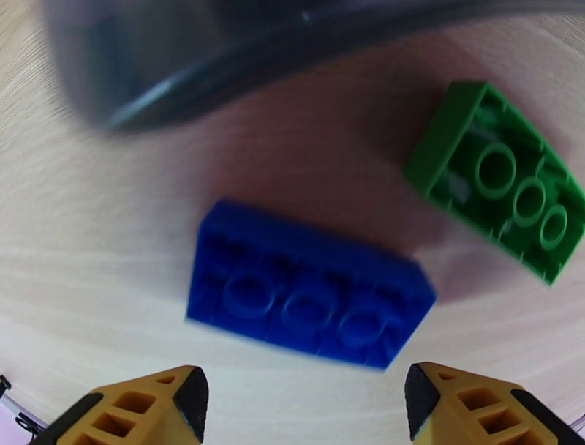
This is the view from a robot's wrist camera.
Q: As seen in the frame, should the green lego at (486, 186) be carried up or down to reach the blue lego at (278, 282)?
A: down
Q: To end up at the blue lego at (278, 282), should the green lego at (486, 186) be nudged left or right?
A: left
